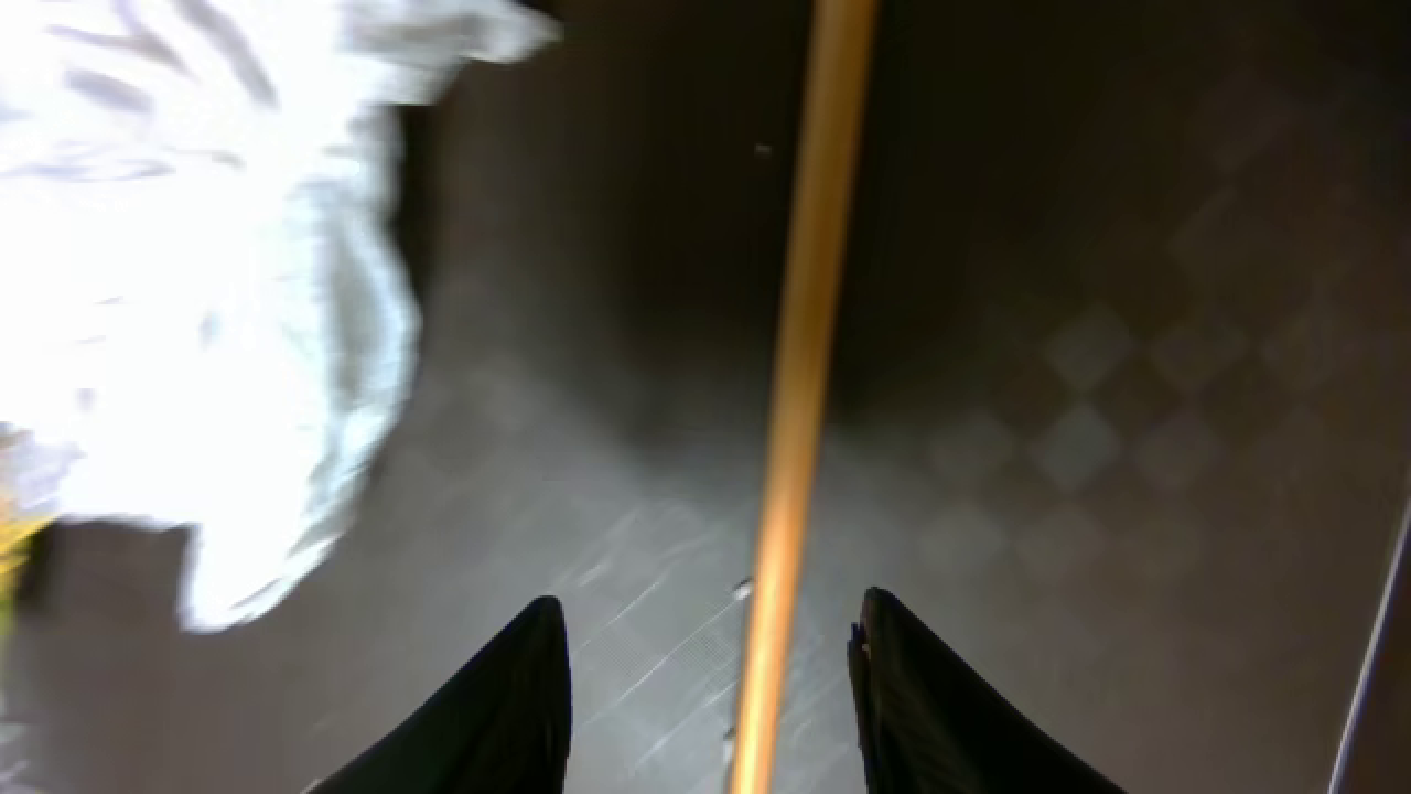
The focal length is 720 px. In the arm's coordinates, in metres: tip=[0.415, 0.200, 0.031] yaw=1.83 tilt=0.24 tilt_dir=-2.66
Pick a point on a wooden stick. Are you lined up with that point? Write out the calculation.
Wooden stick: pixel (841, 47)
Where the gripper would land: (709, 545)
Offset right in the picture ≈ 0.020 m
Offset up in the picture ≈ 0.084 m
Picture right, in the arm's axes = (cos(yaw), sin(yaw)) = (cos(1.83), sin(1.83)) = (-0.256, 0.967)
Picture up, in the arm's axes = (-sin(yaw), cos(yaw)) = (-0.967, -0.256)
Move = offset right * picture right + offset up * picture up = 0.020 * (-0.256, 0.967) + 0.084 * (-0.967, -0.256) = (-0.086, -0.002) m
Target = tip + move = (0.415, 0.200) + (-0.086, -0.002) = (0.329, 0.198) m
Distance to move = sqrt((-0.086)^2 + (-0.002)^2) = 0.086 m
Lined up (within 0.02 m)? 0.086 >= 0.02, so no
